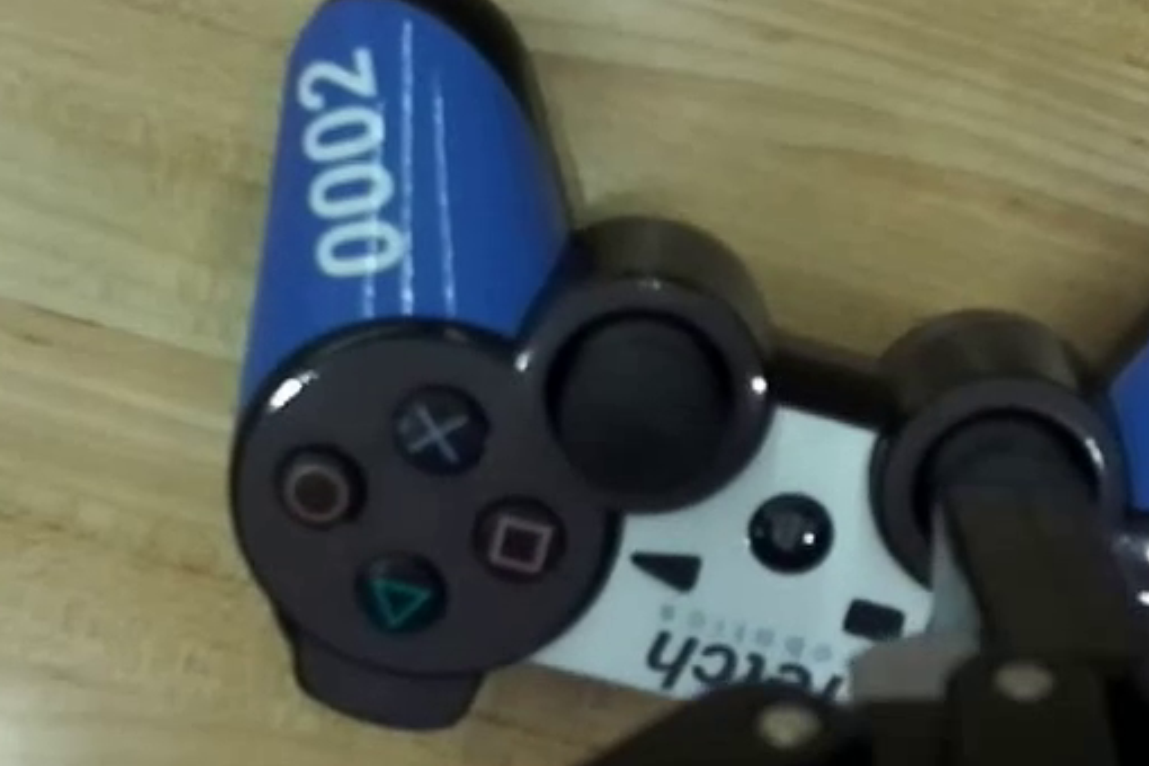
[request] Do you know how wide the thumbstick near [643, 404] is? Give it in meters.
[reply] 0.021
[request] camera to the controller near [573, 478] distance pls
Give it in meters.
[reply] 0.202
